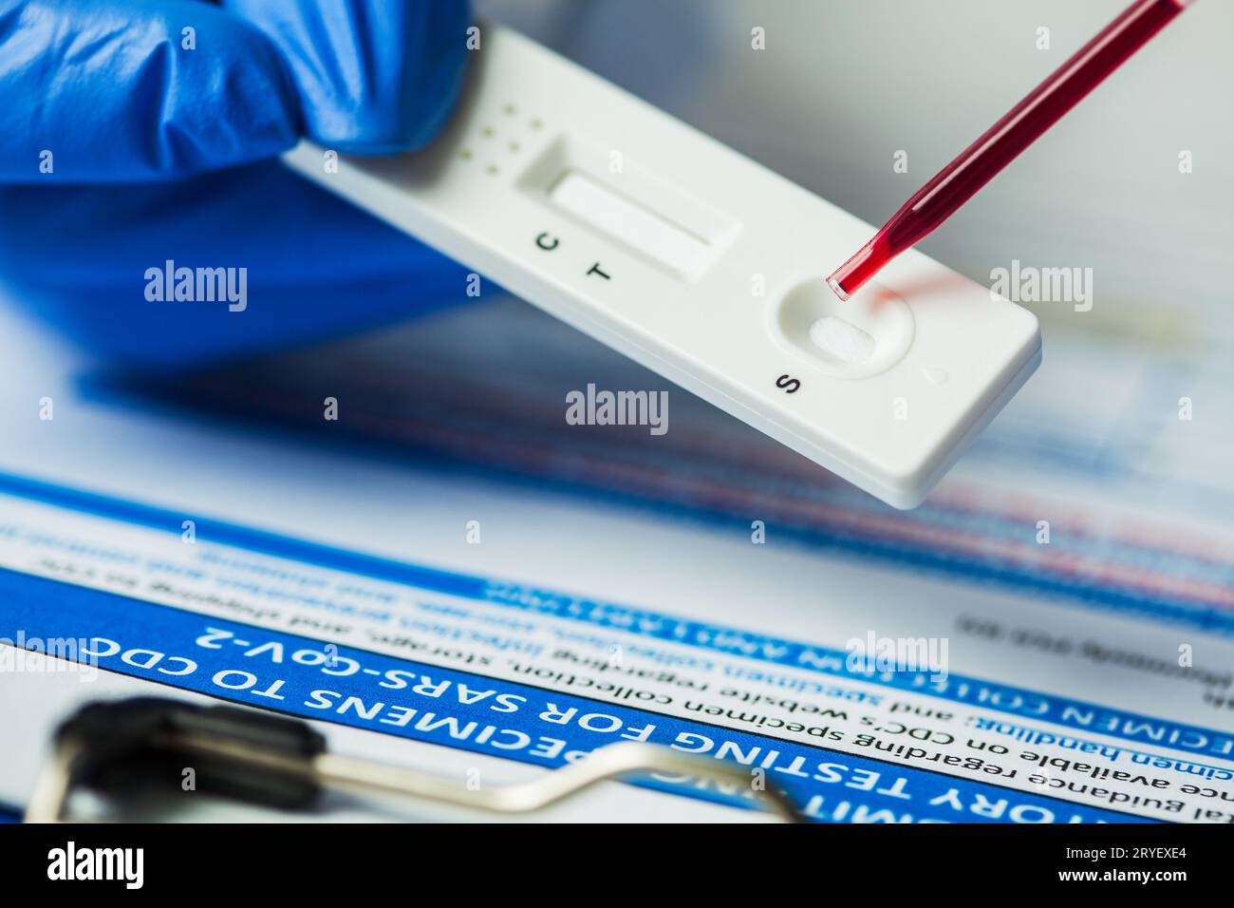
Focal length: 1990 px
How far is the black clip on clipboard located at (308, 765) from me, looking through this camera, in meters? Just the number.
0.155
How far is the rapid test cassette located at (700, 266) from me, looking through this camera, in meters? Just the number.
0.174
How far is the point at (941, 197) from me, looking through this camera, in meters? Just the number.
0.166
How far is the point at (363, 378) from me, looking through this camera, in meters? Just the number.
0.191
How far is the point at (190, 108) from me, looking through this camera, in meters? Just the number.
0.177
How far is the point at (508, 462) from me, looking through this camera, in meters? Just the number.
0.184
